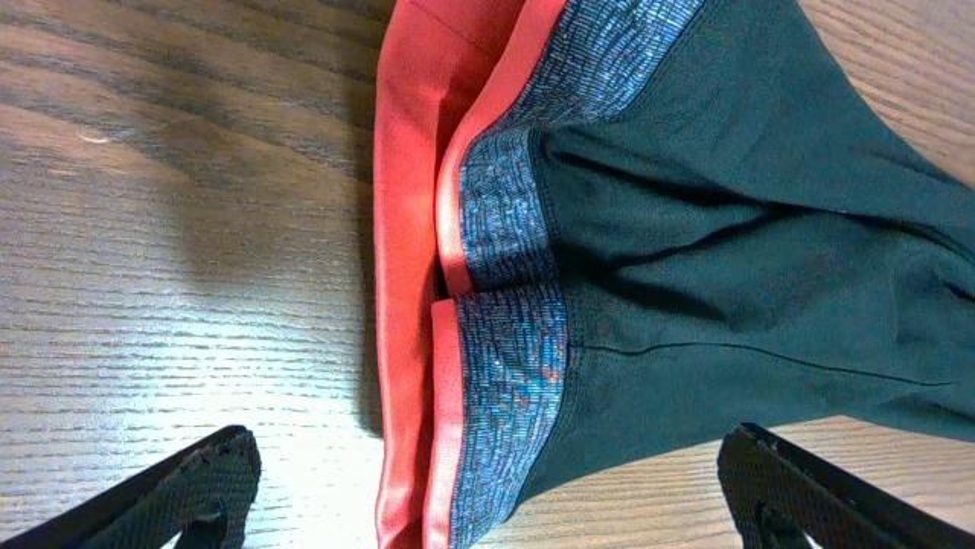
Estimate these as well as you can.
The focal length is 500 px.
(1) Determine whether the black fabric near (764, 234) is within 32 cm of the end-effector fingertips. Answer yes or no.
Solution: Yes.
